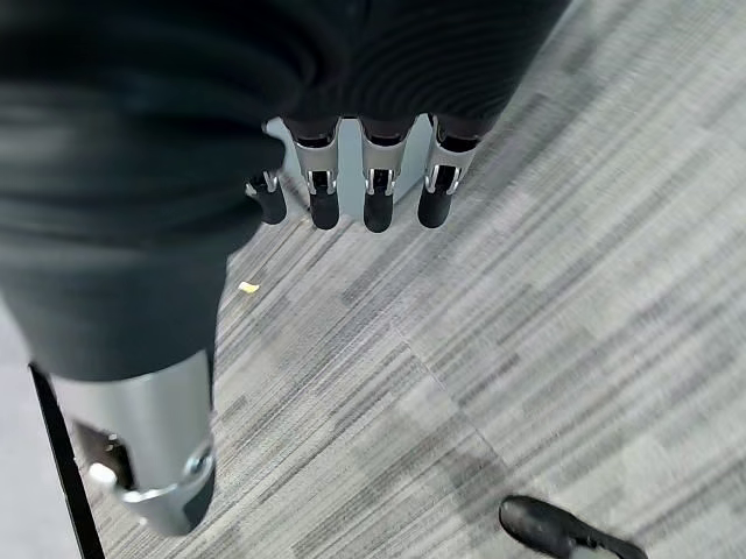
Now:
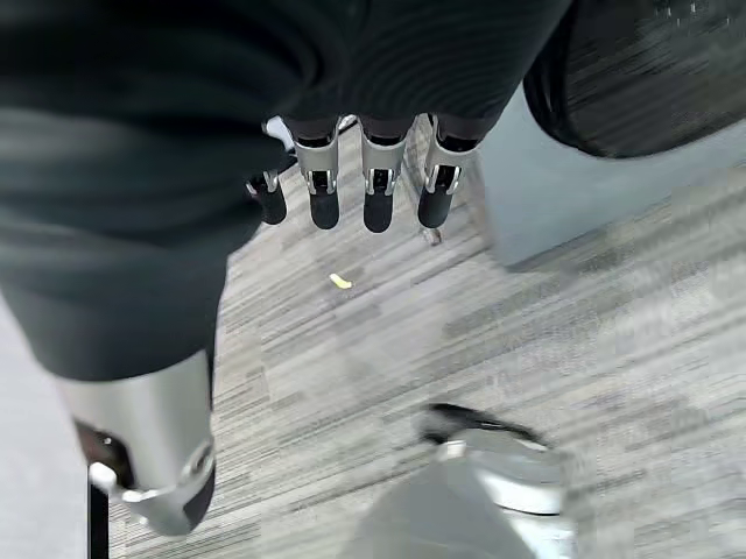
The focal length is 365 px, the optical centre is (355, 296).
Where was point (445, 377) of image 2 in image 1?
[355, 337]
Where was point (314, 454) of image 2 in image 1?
[267, 446]
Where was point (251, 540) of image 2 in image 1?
[235, 542]
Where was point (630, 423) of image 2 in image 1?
[496, 323]
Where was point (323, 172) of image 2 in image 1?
on the gripper
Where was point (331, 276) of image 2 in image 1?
[240, 285]
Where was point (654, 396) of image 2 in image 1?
[508, 295]
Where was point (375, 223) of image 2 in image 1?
on the gripper
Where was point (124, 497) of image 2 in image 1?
on the gripper
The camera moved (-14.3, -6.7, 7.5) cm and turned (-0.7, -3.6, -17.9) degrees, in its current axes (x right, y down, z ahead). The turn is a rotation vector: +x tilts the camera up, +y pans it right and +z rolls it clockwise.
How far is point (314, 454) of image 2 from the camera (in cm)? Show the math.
Same point in image 1: (267, 446)
Lens distortion: small
Without the rotation = (267, 446) rotated by (0.7, 3.6, 17.9) degrees = (251, 408)
Shift in x = 251 - 314 = -63 px
Pixels from centre = 251 - 355 = -104 px
Depth = (focal length * move right - pixels from centre * move ahead) / shift = (365 * (-14.3) - (-104) * 7.5) / (-63) = (-5219.5 - (-780)) / (-63) = -4439.5 / (-63) = 70.5 cm
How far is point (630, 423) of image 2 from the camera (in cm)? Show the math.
Same point in image 1: (496, 323)
Lens distortion: small
Without the rotation = (496, 323) rotated by (0.7, 3.6, 17.9) degrees = (507, 366)
Shift in x = 507 - 630 = -123 px
Pixels from centre = 507 - 355 = 152 px
Depth = (focal length * move right - pixels from centre * move ahead) / shift = (365 * (-14.3) - 152 * 7.5) / (-123) = (-5219.5 - 1140) / (-123) = -6359.5 / (-123) = 51.7 cm
